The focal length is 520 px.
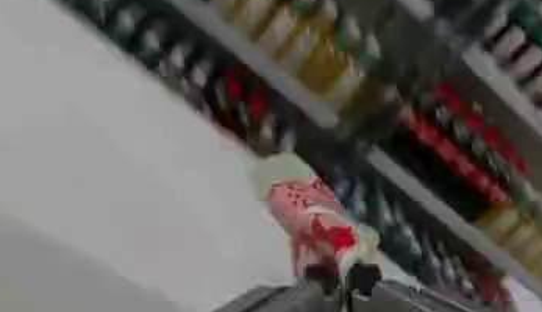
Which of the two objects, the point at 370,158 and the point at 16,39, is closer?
the point at 16,39

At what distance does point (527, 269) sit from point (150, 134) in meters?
1.413

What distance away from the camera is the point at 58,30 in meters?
0.500

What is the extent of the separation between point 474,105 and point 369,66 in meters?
0.483

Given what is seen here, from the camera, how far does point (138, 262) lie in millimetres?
347

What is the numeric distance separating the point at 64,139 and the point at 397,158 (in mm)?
1121

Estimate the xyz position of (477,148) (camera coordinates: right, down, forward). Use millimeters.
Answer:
(574, -19, 1392)

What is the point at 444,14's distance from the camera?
3.927ft

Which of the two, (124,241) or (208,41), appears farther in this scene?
(208,41)

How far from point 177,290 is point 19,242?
0.342ft

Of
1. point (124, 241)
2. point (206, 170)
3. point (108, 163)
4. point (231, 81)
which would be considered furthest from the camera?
point (231, 81)

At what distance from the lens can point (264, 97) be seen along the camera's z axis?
1.449m

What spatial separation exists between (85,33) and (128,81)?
0.067m

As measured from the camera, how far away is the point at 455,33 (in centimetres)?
116.4

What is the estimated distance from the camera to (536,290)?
153.5 cm

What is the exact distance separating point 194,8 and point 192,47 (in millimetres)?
225

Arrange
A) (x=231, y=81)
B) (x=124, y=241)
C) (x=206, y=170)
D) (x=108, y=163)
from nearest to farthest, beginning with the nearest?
(x=124, y=241)
(x=108, y=163)
(x=206, y=170)
(x=231, y=81)

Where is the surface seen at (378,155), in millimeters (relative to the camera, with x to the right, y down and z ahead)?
(288, -2, 1356)

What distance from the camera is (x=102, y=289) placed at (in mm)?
312

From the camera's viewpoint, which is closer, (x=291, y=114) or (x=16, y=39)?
(x=16, y=39)

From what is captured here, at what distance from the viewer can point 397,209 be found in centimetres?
156.1

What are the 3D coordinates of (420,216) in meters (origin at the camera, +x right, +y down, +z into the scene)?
(0.503, 0.201, 1.695)

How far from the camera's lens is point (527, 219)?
145.2 cm
